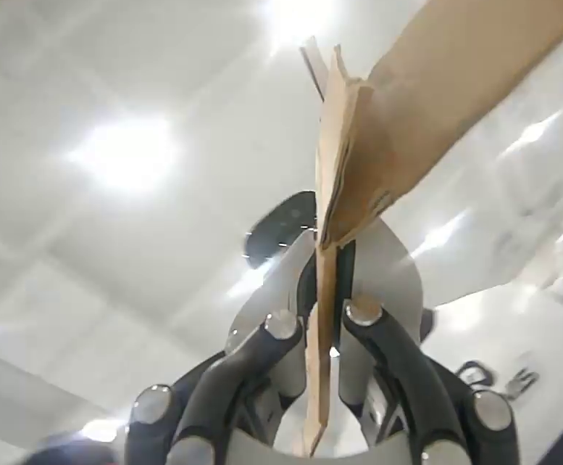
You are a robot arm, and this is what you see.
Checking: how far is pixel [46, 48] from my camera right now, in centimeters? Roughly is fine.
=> 347
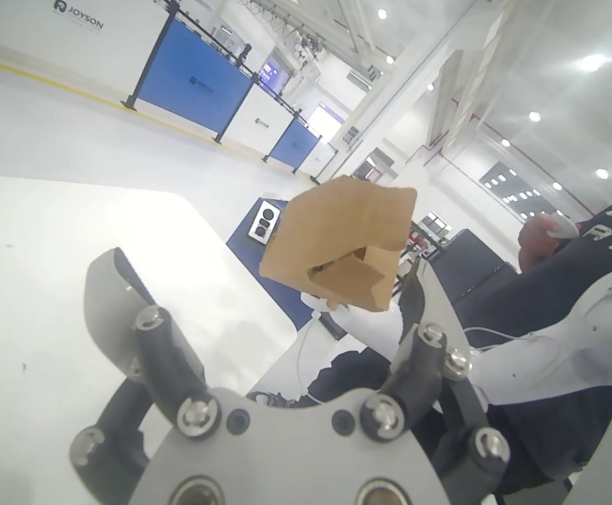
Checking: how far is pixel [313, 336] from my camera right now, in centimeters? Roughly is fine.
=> 197
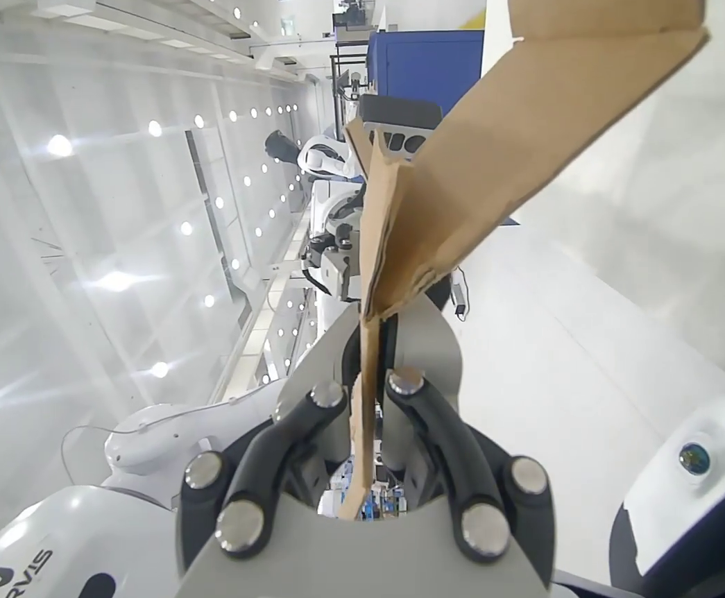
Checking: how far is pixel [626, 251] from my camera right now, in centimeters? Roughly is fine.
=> 25
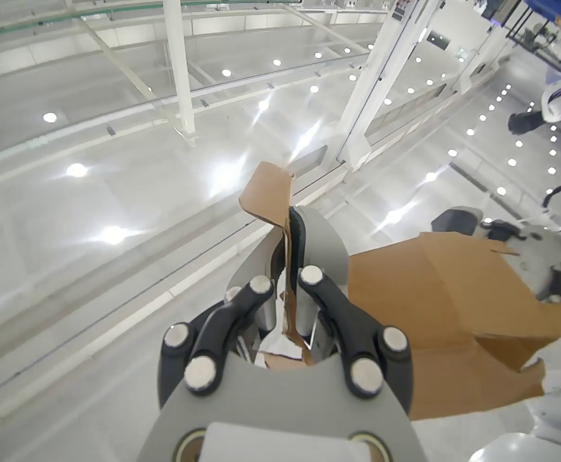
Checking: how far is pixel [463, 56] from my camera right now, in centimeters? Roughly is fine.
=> 468
